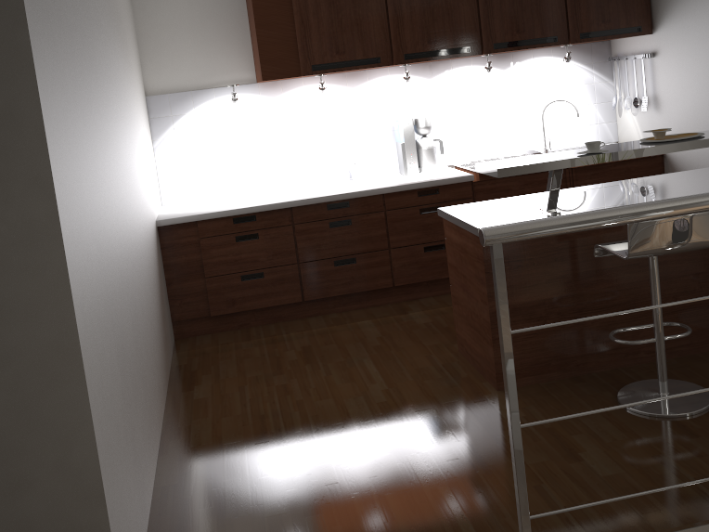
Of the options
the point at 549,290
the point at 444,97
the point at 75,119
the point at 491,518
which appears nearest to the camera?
the point at 75,119

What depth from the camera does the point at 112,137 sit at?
11.5 feet

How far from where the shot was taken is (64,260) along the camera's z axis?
2205 millimetres

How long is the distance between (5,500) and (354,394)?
203 cm

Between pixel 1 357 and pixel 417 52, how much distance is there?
3666 millimetres

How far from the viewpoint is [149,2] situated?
5461 millimetres

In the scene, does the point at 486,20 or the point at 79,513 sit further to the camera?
the point at 486,20

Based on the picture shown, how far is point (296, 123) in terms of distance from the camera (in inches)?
228

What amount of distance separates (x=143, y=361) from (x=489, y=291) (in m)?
1.59

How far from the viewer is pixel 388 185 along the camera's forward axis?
17.8ft

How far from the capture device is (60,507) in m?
2.34

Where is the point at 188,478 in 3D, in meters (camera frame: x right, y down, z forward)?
(-0.68, 0.86, 3.45)

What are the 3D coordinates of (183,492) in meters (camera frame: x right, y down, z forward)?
(-0.68, 0.89, 3.34)

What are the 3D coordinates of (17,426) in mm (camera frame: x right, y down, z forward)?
(-921, 434, 2277)

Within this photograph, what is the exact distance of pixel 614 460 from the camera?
10.4 feet

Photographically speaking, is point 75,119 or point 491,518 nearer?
point 75,119

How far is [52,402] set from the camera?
228 centimetres

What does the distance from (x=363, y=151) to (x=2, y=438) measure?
400cm

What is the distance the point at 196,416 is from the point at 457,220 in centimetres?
160

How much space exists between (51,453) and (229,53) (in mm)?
3882

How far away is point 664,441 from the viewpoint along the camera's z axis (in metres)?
3.26

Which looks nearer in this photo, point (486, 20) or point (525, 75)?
point (486, 20)

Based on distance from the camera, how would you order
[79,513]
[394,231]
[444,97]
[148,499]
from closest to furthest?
[79,513] → [148,499] → [394,231] → [444,97]
